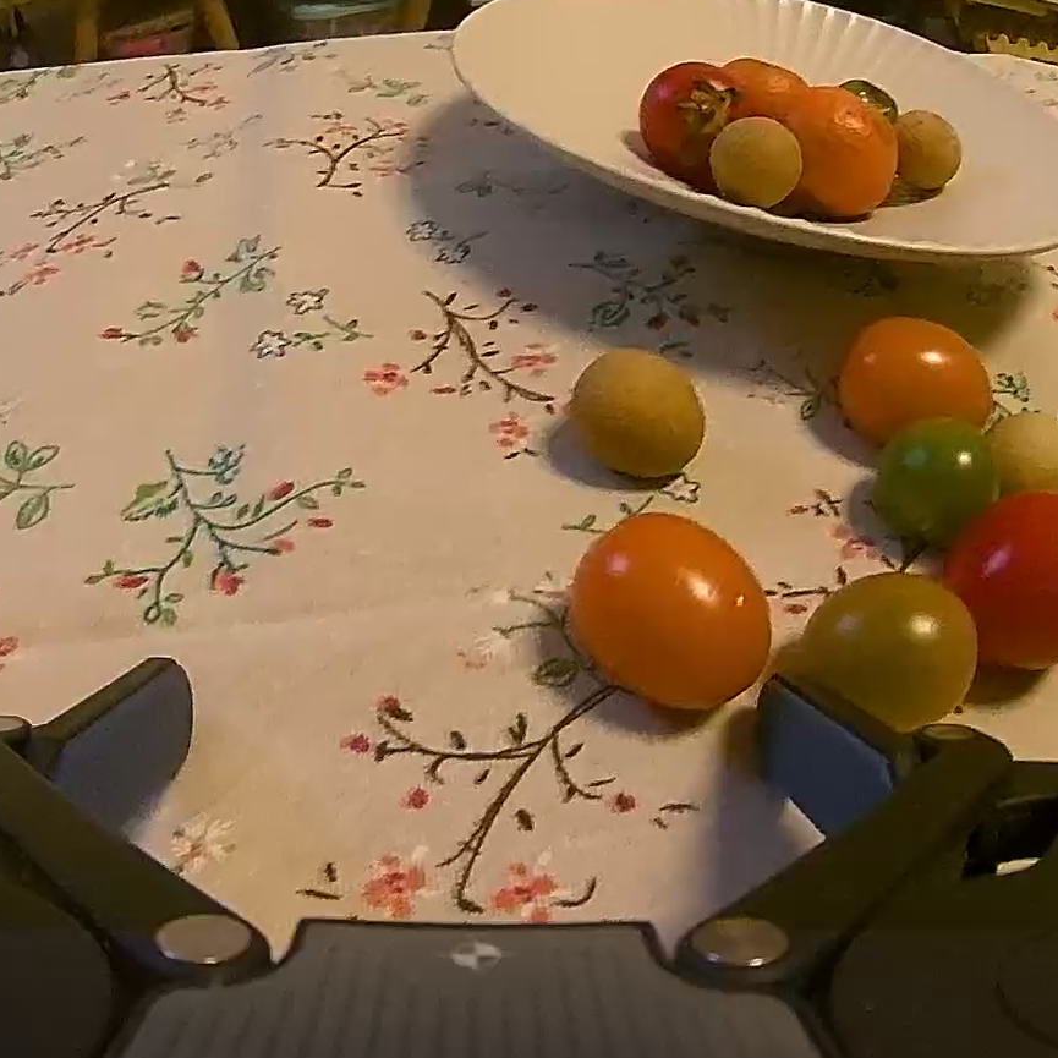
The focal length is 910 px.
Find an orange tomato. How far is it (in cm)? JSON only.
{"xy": [668, 608], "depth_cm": 14.2}
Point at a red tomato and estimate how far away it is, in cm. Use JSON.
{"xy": [1041, 569], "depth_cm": 14.0}
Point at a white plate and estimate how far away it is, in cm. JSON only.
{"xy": [565, 61], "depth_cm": 29.0}
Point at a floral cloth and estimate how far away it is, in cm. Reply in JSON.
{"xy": [206, 360], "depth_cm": 21.7}
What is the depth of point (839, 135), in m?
0.236
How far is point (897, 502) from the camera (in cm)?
17.5
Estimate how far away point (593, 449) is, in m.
0.188
